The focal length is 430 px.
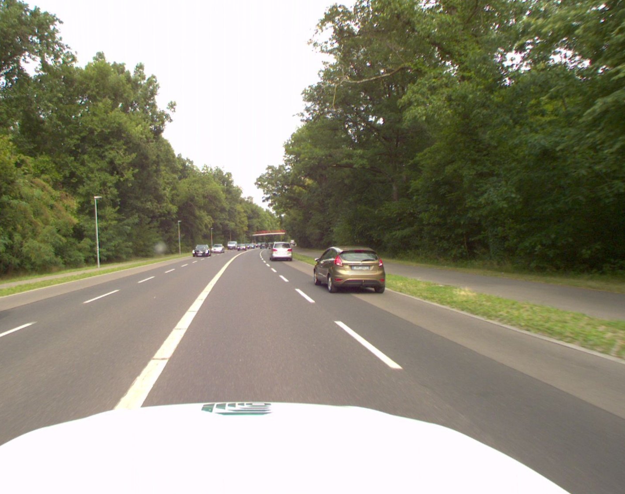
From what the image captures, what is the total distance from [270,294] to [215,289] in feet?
7.19

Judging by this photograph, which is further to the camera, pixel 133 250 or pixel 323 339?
pixel 133 250

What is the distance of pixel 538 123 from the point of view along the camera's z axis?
18486mm

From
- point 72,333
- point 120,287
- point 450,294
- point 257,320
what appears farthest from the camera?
point 120,287

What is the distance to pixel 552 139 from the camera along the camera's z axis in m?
16.4

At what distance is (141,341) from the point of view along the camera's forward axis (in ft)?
20.6

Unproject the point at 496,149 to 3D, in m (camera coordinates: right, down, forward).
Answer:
(8.50, -4.61, 22.54)

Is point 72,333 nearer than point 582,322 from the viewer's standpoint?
Yes

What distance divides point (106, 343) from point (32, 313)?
3864mm

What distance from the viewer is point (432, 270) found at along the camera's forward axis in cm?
2240

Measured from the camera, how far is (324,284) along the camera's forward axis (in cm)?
1537

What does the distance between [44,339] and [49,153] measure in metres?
38.4

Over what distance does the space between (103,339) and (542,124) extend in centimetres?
1813

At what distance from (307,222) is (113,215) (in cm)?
4420

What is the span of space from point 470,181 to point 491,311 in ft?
49.0

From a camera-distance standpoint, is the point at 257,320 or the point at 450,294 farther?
the point at 450,294

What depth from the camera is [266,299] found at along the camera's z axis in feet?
37.7

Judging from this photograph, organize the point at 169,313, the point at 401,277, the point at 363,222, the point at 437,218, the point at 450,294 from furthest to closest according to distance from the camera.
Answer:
the point at 363,222 → the point at 437,218 → the point at 401,277 → the point at 450,294 → the point at 169,313

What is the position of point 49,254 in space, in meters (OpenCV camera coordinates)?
(-15.62, 0.45, 22.86)

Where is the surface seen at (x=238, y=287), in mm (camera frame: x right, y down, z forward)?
(-2650, 1386, 14667)

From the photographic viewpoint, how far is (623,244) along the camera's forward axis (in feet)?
64.1

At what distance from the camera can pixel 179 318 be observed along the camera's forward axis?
27.3 feet

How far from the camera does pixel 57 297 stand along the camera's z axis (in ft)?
37.0
